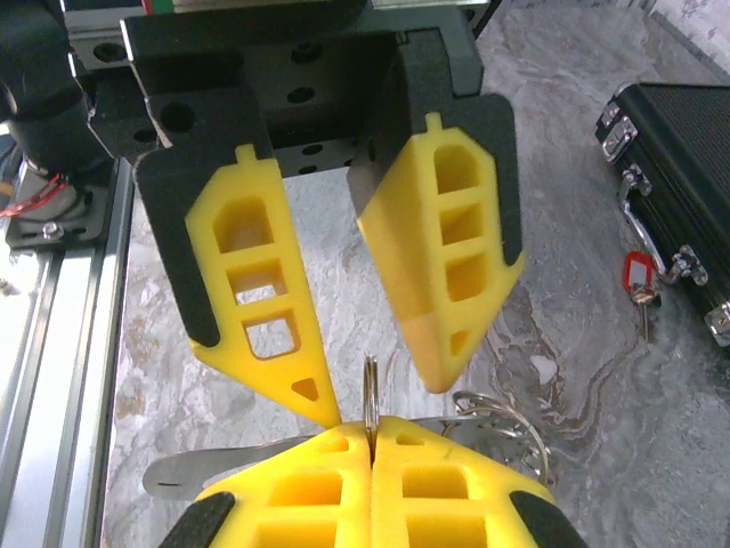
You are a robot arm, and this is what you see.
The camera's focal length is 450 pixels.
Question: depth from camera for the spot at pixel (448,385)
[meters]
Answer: 0.108 meters

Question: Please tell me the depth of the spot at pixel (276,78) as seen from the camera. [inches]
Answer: 3.8 inches

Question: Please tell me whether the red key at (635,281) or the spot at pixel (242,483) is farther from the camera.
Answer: the red key at (635,281)

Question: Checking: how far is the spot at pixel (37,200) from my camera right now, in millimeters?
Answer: 352 millimeters

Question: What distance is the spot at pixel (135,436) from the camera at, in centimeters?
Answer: 27.2 centimeters

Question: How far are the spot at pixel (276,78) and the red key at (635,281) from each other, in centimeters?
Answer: 36.9 centimeters

